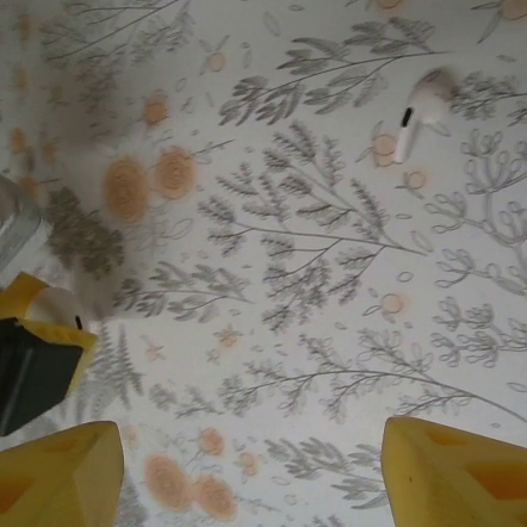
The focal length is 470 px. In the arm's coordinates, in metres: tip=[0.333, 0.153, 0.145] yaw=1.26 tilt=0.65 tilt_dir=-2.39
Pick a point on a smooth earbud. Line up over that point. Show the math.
Smooth earbud: pixel (427, 107)
Where the gripper would land: (417, 307)
Offset right in the picture ≈ 0.004 m
Offset up in the picture ≈ 0.082 m
Picture right, in the arm's axes = (cos(yaw), sin(yaw)) = (cos(1.26), sin(1.26)) = (0.306, 0.952)
Picture up, in the arm's axes = (-sin(yaw), cos(yaw)) = (-0.952, 0.306)
Move = offset right × picture right + offset up × picture up = 0.004 × (0.306, 0.952) + 0.082 × (-0.952, 0.306) = (-0.077, 0.029) m
Goal = tip + move = (0.333, 0.153) + (-0.077, 0.029) = (0.256, 0.182) m
Distance to move = √((-0.077)² + 0.029²) = 0.082 m
Already lined up (within 0.02 m)? 0.082 ≥ 0.02, so no
